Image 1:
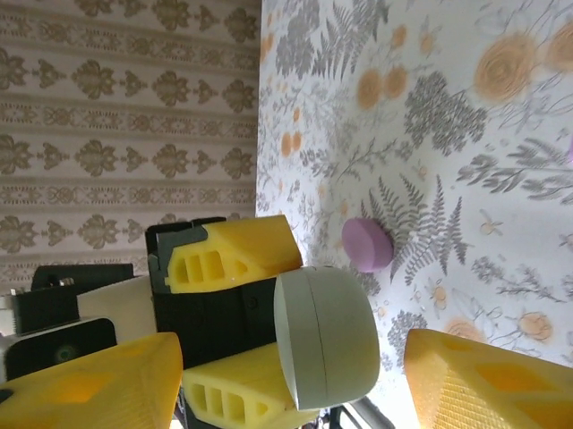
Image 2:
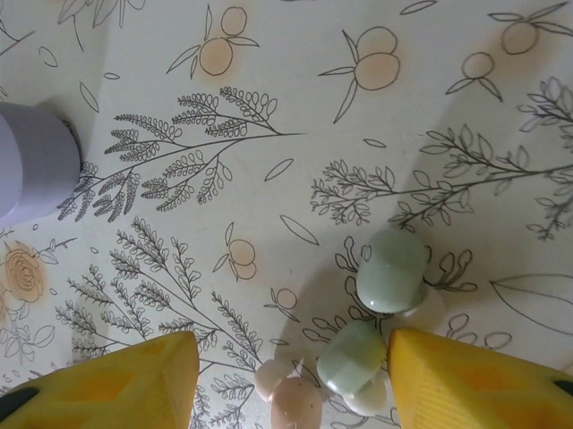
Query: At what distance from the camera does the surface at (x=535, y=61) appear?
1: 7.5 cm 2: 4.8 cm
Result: 1
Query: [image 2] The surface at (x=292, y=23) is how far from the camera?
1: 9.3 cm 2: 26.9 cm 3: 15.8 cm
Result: 1
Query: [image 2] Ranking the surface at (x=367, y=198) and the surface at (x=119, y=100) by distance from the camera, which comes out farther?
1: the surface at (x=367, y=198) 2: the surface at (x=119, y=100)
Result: 2
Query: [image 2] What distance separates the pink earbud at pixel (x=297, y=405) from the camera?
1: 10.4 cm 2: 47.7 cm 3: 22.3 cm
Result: 1
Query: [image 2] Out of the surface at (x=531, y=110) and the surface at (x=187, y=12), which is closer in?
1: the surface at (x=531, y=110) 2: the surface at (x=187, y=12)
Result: 1
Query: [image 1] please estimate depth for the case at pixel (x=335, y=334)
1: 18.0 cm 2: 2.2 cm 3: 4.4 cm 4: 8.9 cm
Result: 4
